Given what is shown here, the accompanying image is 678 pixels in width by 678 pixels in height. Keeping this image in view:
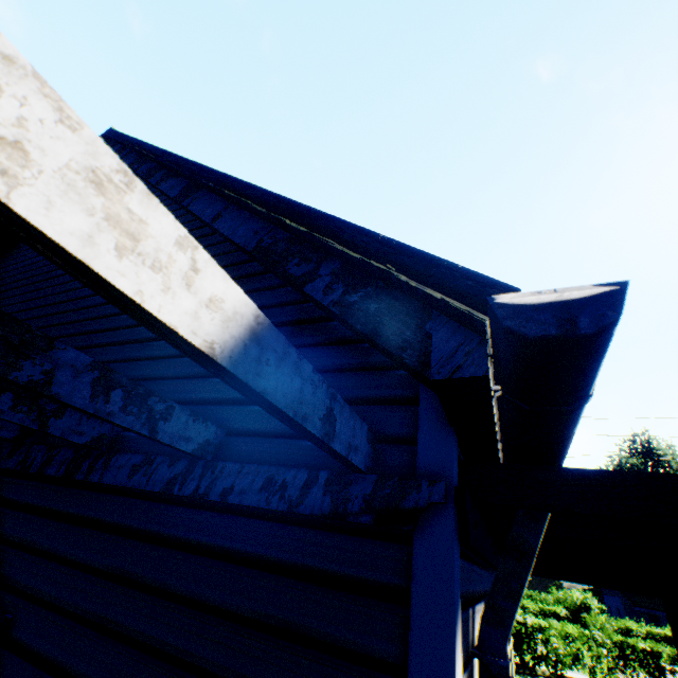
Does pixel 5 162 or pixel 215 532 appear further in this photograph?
pixel 215 532

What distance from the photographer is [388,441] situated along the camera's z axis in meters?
1.36

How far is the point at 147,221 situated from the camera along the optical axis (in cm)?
52

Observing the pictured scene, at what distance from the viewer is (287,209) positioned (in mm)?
1695

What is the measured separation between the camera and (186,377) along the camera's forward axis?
207 cm

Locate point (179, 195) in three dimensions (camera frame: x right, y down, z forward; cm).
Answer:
(-126, -114, 268)

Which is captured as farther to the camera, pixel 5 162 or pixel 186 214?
pixel 186 214

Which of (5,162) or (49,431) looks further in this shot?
(49,431)

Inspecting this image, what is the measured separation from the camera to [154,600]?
138 centimetres

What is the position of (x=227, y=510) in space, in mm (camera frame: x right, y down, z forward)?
(-486, 744, 1474)

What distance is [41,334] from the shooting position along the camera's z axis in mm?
1046

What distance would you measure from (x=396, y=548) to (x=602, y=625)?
36173 millimetres

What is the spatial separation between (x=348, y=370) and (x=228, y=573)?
0.95m

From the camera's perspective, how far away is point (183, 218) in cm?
347

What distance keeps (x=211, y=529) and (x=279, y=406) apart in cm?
102

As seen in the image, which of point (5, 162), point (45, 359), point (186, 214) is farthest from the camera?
point (186, 214)

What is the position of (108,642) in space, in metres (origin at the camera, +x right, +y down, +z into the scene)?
(-0.92, 1.22, 1.36)

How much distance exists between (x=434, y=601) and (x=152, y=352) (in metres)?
2.20

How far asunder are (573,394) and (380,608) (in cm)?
88

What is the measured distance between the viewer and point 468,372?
37.5 inches

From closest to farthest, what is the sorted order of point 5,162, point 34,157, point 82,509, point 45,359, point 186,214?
point 5,162
point 34,157
point 45,359
point 82,509
point 186,214

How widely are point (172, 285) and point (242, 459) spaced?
4.07ft

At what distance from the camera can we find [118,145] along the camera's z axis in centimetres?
482
